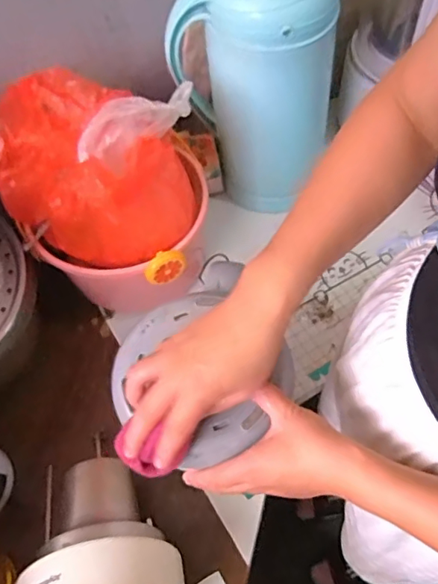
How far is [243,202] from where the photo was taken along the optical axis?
0.805m

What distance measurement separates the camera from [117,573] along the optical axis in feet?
1.474

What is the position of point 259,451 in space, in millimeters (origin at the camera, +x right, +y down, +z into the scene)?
(35, 133, 414)

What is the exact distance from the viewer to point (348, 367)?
0.475 meters

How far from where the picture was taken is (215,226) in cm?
79.9

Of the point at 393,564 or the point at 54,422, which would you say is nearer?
the point at 393,564

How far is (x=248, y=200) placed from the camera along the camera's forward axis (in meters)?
0.797

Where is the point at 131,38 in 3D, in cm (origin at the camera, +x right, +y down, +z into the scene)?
(-10.0, -30.5, 69.8)

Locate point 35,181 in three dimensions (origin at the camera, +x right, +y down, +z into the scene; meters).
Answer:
(-0.187, -0.110, 0.596)

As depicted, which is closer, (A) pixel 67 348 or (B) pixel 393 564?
(B) pixel 393 564

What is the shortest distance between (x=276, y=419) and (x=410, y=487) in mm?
117

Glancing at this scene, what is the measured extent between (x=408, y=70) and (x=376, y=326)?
0.661ft

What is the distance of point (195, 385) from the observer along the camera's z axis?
14.97 inches

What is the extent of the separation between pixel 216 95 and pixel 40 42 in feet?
0.671

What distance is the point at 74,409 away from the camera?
2.325 ft

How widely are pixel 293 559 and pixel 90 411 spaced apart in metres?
0.769

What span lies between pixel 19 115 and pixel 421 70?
0.410 meters

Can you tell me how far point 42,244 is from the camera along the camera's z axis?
66.9 centimetres

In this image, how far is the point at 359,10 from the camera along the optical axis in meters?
0.815

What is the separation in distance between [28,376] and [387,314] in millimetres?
488
